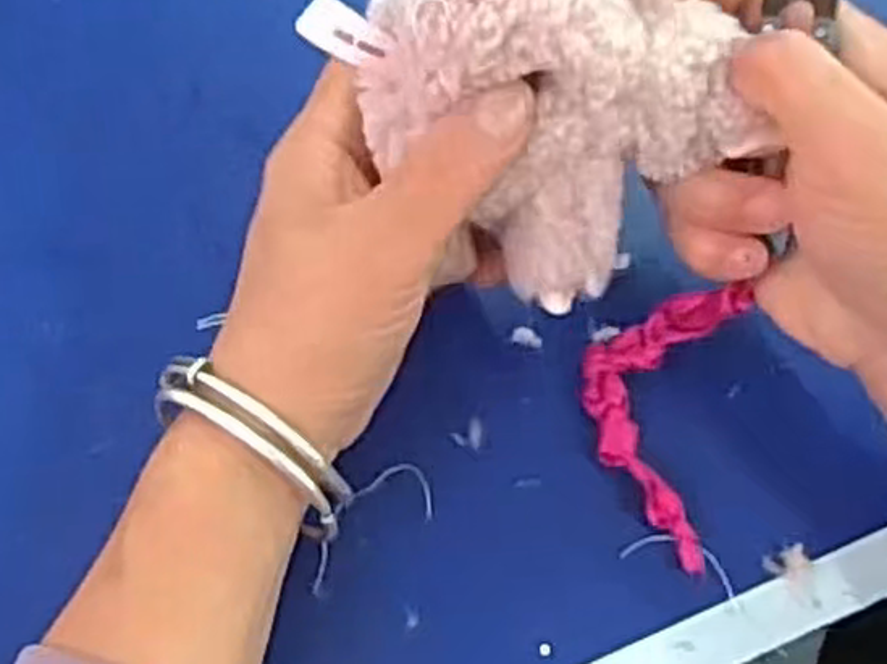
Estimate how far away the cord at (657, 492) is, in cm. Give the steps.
Edges: (742, 281), (688, 574)
Real span ~ 9.4 cm
Apparent span = sqrt((742 - 688)**2 + (574 - 281)**2) = 298 px
Focal length ~ 1150 px
Depth = focal length * real span / apparent span = 1150 * 9.4 / 298 = 36.3 cm
